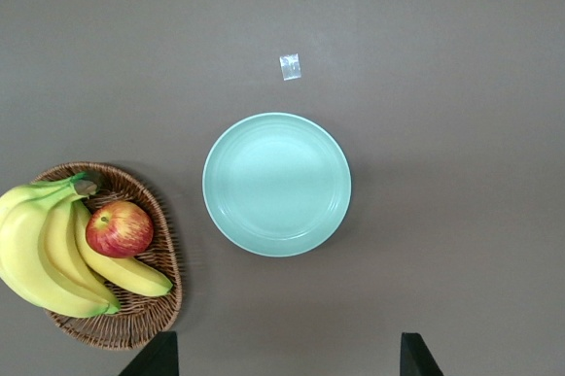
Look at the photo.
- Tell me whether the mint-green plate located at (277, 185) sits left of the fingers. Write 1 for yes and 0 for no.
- 1
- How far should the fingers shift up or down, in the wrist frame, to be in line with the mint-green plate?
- Up: 4.9 cm.
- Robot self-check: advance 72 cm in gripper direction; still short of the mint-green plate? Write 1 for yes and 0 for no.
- 0
